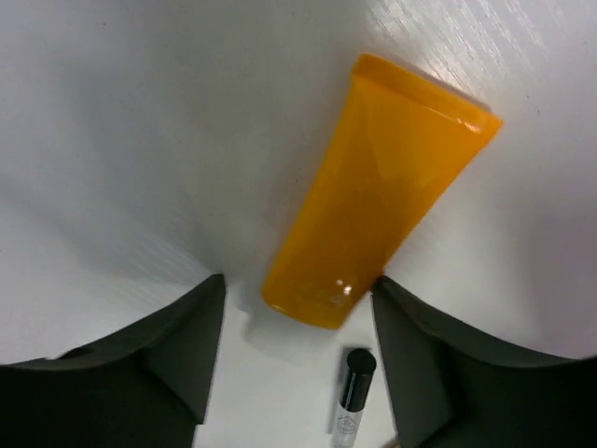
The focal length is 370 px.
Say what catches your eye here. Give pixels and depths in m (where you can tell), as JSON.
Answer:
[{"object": "orange tube", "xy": [382, 187], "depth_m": 0.113}, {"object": "clear black-capped stick", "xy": [352, 396]}]

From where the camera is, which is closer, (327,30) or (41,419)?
(41,419)

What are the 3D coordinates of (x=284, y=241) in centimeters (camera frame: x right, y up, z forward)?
(-0.8, -0.5, 13.9)

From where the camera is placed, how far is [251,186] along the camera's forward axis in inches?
4.94

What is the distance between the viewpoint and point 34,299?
0.161 metres

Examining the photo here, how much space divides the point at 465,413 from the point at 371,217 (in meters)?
0.065

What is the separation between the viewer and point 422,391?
0.298ft

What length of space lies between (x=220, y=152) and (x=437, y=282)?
9.9cm

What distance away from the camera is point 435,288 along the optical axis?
153mm

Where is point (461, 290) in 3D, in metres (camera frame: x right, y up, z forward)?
(0.066, -0.026, 0.153)

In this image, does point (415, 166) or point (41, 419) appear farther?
point (415, 166)

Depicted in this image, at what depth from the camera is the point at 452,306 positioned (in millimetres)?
159

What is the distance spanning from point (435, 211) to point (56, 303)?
16.6 centimetres

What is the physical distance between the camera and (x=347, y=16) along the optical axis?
0.095 m

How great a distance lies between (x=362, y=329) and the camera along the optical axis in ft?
0.556

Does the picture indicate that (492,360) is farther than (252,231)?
No

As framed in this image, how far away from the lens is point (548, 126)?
111 millimetres
